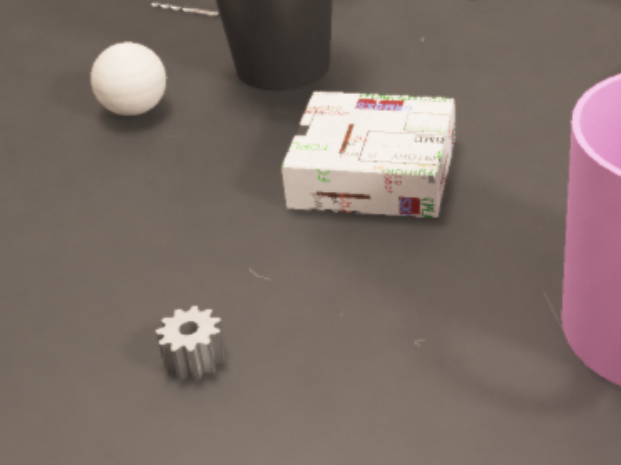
The ball at <128, 79> nearer to the lens than the gear at <191, 343>? Write 1 for yes and 0 for no.
0
Which is closest to the camera between the spot at pixel <134, 445> and the spot at pixel <287, 52>?
the spot at pixel <134, 445>
What is the depth value of the spot at pixel <288, 206>, in centimeters?
58.4 centimetres
What's the depth to the spot at pixel <266, 17>, in centimeters?
64.1 centimetres
Where along the depth axis is the spot at pixel <444, 139>, counting from the camera, in centimeters?
57.4 centimetres
From where this photo was taken, how far away is the spot at pixel <615, 194>, in centimeters?
41.1 centimetres
How far does the camera sit from the spot at pixel <343, 122>, in centimeters?
59.3 centimetres
Judging from the image, how far is the ball at <128, 79> from the gear at <191, 343>, in centimeters?
21.2 centimetres
